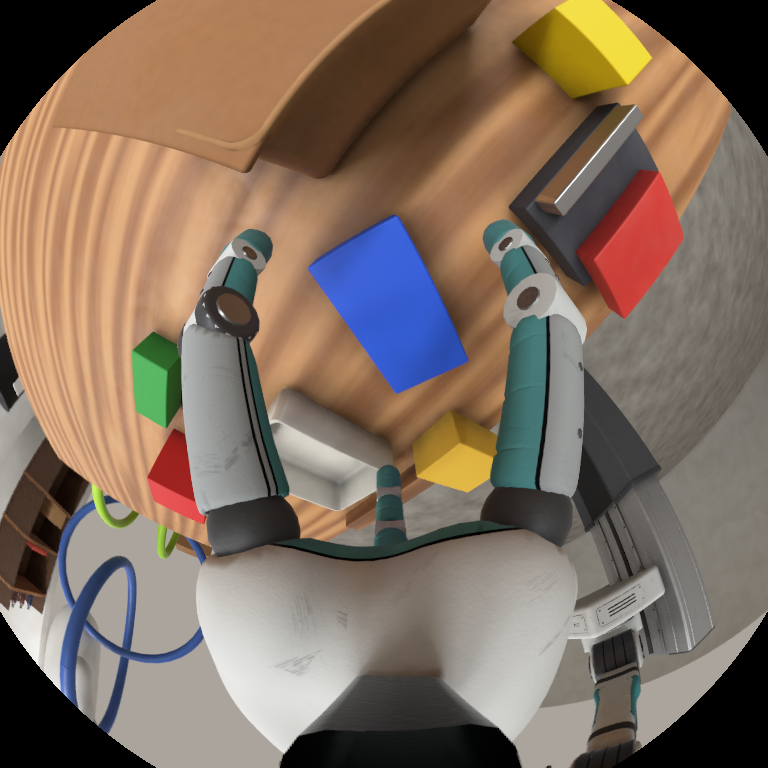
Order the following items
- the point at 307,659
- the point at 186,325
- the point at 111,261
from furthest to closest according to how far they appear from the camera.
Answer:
the point at 111,261 → the point at 186,325 → the point at 307,659

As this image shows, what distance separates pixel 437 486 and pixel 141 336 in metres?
2.113

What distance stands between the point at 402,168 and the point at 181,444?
0.405 metres

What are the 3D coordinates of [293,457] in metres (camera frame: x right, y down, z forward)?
(-0.119, 0.097, 0.333)

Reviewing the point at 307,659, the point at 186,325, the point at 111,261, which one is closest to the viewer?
the point at 307,659

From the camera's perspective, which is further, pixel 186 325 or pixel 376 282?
pixel 376 282

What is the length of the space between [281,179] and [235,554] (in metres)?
0.216

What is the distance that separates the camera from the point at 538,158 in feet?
0.438

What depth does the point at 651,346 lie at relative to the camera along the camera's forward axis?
1234 millimetres

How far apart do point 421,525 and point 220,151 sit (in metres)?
2.949

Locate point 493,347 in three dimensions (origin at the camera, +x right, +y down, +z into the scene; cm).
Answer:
(10.6, -3.5, 24.4)

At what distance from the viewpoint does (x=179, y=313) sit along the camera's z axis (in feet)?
0.665

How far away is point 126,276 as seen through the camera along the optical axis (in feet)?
0.550

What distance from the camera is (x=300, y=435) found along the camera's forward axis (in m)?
0.306

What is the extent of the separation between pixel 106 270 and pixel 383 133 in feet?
0.988

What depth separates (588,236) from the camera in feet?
0.473

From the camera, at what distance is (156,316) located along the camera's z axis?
0.200 metres

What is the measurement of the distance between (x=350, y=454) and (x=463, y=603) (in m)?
0.242

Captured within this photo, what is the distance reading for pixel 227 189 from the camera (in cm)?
14.3

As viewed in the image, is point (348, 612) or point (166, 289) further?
point (166, 289)

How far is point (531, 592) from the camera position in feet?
0.077

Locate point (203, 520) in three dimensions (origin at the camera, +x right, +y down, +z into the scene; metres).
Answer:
(-0.262, 0.198, 0.294)

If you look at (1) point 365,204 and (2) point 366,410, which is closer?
(1) point 365,204
